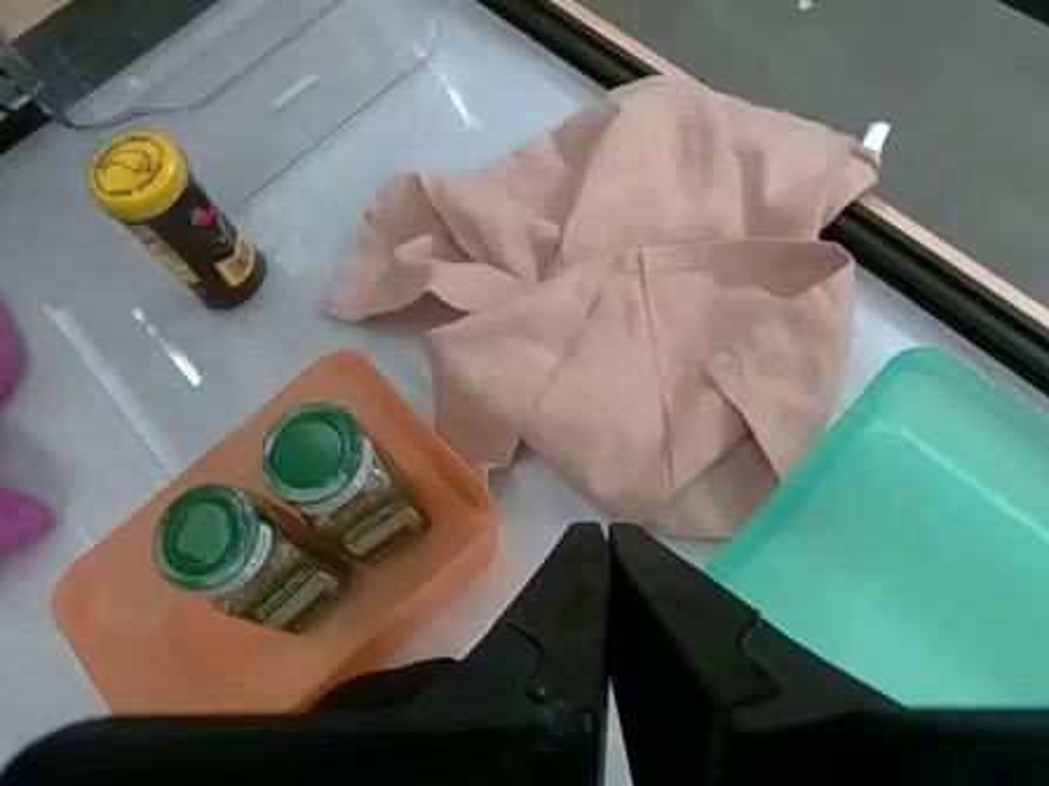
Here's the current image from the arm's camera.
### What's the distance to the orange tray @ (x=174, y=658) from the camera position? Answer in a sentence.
Relative to the camera, the orange tray @ (x=174, y=658) sits at a depth of 371 mm.

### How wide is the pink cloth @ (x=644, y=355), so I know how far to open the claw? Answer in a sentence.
The true width of the pink cloth @ (x=644, y=355) is 290 mm.

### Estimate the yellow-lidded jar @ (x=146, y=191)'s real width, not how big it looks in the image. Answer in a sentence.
The estimated width of the yellow-lidded jar @ (x=146, y=191) is 44 mm.

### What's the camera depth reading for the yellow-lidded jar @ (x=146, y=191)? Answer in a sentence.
In this image, the depth of the yellow-lidded jar @ (x=146, y=191) is roughly 387 mm.

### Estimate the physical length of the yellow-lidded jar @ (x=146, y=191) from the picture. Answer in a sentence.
The estimate for the length of the yellow-lidded jar @ (x=146, y=191) is 110 mm.

